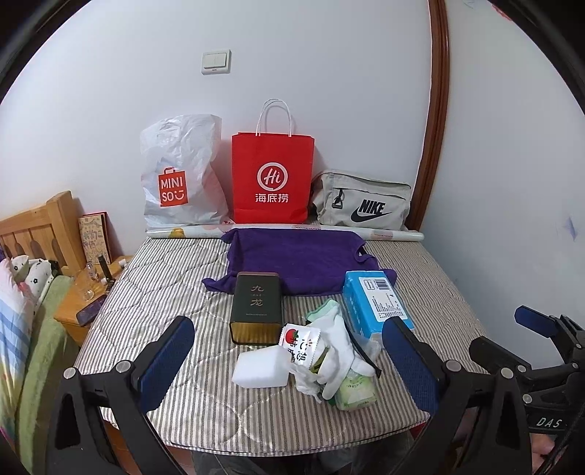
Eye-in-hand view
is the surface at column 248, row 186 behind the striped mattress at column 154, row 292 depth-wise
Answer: yes
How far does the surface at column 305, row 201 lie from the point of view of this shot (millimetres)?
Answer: about 666 millimeters
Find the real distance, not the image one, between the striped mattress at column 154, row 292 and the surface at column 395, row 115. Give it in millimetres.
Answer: about 923 millimeters
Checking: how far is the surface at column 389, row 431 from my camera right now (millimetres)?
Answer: about 228 millimeters
